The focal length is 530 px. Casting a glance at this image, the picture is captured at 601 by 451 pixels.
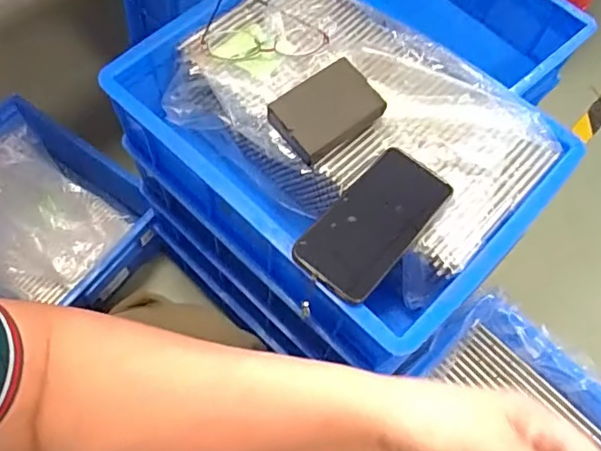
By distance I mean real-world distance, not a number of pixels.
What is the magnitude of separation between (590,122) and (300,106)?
789mm

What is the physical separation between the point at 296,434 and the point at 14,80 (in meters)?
1.158

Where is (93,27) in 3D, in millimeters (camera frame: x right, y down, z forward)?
(-448, -428, 1150)

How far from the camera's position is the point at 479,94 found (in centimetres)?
54.3

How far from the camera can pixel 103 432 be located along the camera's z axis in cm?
28.2

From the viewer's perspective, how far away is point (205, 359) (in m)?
0.298

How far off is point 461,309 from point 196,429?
0.441 meters

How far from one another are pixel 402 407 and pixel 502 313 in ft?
1.442

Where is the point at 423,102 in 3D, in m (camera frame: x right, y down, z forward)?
(0.130, -0.130, 0.568)

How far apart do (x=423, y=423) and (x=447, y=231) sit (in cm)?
26.1

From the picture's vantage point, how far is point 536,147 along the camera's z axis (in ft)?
1.761

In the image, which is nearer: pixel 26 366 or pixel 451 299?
pixel 26 366

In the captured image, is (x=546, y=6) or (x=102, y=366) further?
(x=546, y=6)

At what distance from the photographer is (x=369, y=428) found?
0.269 m

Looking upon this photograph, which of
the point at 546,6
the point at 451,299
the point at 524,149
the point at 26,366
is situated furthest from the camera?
the point at 546,6

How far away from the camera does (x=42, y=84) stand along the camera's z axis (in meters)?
1.161

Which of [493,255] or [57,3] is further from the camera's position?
[57,3]

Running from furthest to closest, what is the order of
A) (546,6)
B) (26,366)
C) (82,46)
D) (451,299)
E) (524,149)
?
(82,46), (546,6), (524,149), (451,299), (26,366)

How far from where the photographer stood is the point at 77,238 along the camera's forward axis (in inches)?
30.32

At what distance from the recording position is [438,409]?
26.6 centimetres

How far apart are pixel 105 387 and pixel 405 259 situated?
296mm

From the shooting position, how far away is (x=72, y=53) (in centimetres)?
113.7

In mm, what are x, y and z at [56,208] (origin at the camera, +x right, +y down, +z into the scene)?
(-360, -25, 778)
